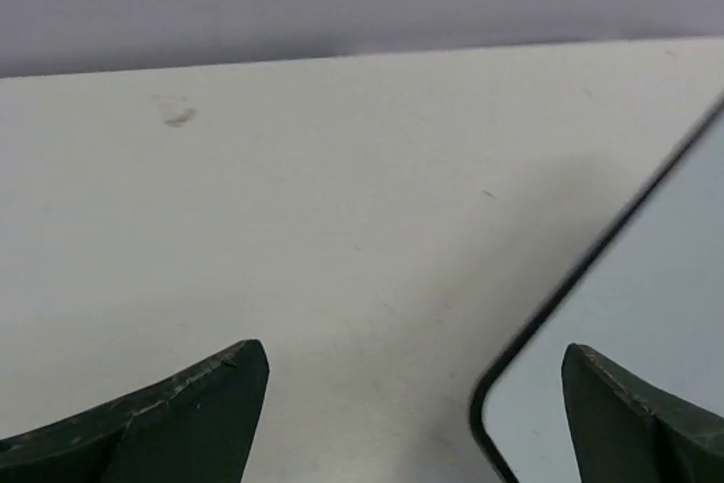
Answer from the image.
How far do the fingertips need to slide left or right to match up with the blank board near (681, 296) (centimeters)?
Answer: Probably 15.5 centimeters to the right.
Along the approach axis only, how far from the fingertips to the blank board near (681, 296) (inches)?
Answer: Around 4.9 inches forward.
